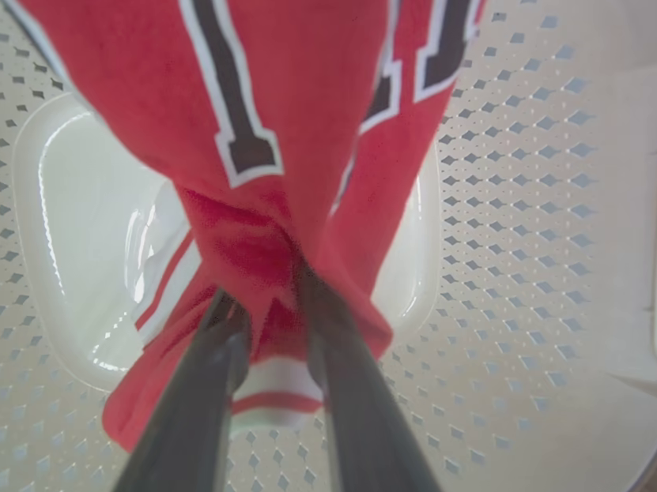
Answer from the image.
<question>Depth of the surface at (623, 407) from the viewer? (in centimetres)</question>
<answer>16.1</answer>
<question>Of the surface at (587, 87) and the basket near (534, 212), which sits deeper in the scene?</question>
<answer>basket near (534, 212)</answer>
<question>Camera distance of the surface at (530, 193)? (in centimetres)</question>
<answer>20.4</answer>
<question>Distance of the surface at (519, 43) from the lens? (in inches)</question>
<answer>6.8</answer>
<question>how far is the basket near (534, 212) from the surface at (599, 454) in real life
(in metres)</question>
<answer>0.109</answer>
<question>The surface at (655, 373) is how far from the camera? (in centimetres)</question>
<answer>15.4</answer>
